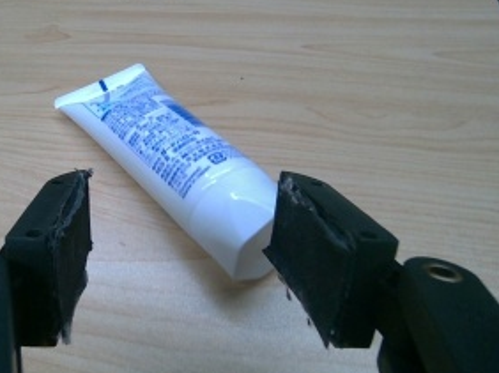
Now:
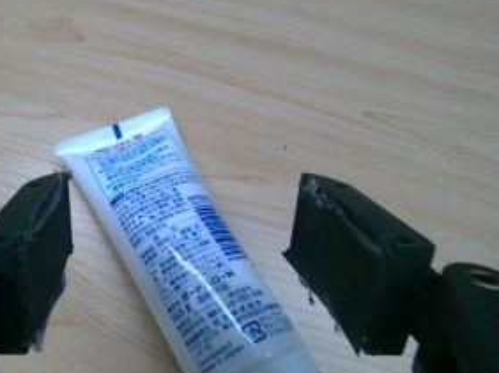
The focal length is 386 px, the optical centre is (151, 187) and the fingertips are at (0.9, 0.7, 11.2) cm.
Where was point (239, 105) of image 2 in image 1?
[201, 57]
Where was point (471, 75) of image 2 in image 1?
[388, 8]
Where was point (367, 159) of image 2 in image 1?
[309, 76]
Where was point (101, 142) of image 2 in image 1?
[92, 94]
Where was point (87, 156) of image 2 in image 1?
[83, 102]
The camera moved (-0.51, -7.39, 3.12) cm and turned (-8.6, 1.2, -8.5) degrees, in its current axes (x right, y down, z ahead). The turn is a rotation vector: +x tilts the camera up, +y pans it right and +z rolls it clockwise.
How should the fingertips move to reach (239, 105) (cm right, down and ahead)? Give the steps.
Same point in image 1: (201, 57)
Lens distortion: small
Corrected for the turn = (201, 57) rotated by (8.6, -1.2, 8.5) degrees = (220, -2)
Shift in y = -2 - 105 = -107 px
Pixels from centre = -2 - 187 = -189 px
Depth = (focal length * move down - pixels from centre * move ahead) / shift = (386 * (-7.39) - (-189) * 3.12) / (-107) = (-2852.54 - (-589.68)) / (-107) = -2262.86 / (-107) = 21.1 cm
Right of the camera = (x - centre x) * depth / focal length = (239 - 151) * 21.1 / 386 = 4.8 cm
Down from the camera = (y - centre y) * depth / focal length = (105 - 187) * 21.1 / 386 = -4.5 cm
Offset = (right, down, depth) - fingertips = (4.8, -4.5, 21.1) - (0.9, 0.7, 11.2) = (3.9, -5.2, 9.9) cm
Between the fingers? no
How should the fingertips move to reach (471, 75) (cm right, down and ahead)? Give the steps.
Same point in image 1: (388, 8)
Lens distortion: small
Corrected for the turn = (388, 8) rotated by (8.6, -1.2, 8.5) degrees = (425, -24)
Shift in y = -24 - 75 = -99 px
Pixels from centre = -24 - 187 = -211 px
Depth = (focal length * move down - pixels from centre * move ahead) / shift = (386 * (-7.39) - (-211) * 3.12) / (-99) = (-2852.54 - (-658.32)) / (-99) = -2194.22 / (-99) = 22.2 cm
Right of the camera ~ 18.6 cm
Down from the camera ~ -6.5 cm
Offset = (right, down, depth) - fingertips = (18.6, -6.5, 22.2) - (0.9, 0.7, 11.2) = (17.7, -7.2, 11.0) cm
Between the fingers? no
